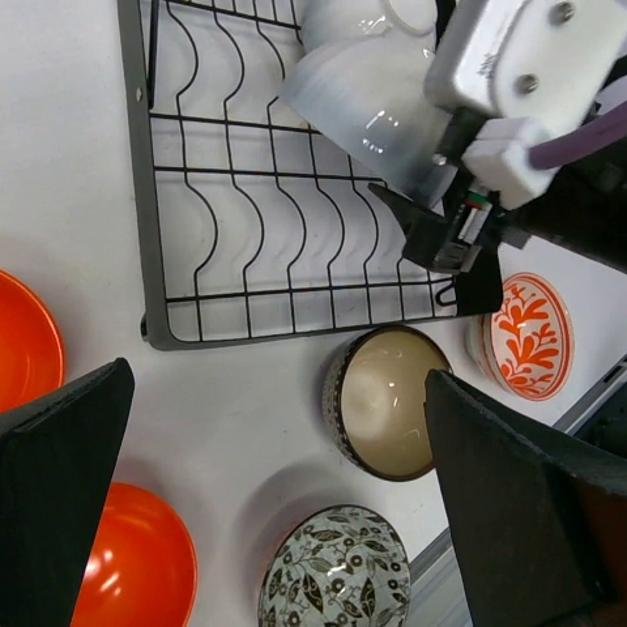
The off-center distance of the orange-and-white bowl at <521, 345> from the gripper centerline is 22.4 centimetres to the right.
The brown bowl at <372, 391> lies roughly 28.2 centimetres from the fingertips.
From the fingertips, the distance to the white bowl at <332, 20> comes to 33.8 centimetres.
The distance from the fingertips to the grey-patterned bowl at <338, 574> is 29.3 centimetres.
The along-axis distance from the fingertips to the orange-and-white bowl at <521, 345> works out to 21.9 centimetres.
